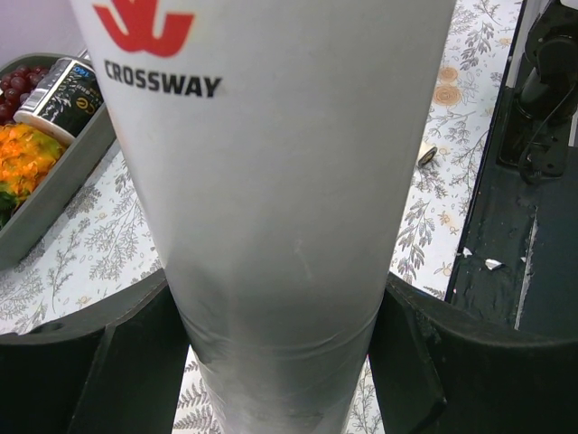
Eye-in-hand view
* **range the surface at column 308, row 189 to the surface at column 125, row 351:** 5.7 cm
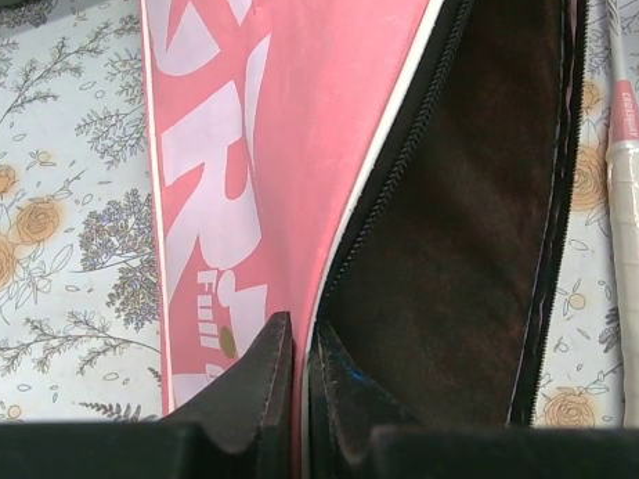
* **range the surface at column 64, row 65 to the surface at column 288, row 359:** 33.5 cm
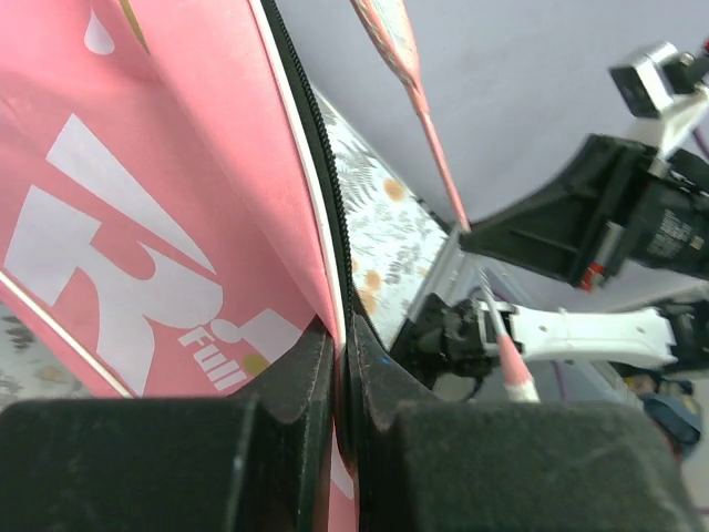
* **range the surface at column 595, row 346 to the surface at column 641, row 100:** 30.3 cm
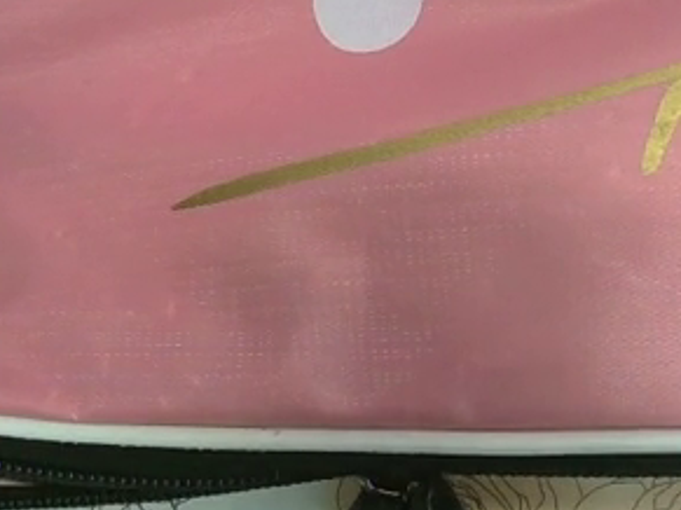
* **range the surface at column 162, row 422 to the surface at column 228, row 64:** 5.3 cm
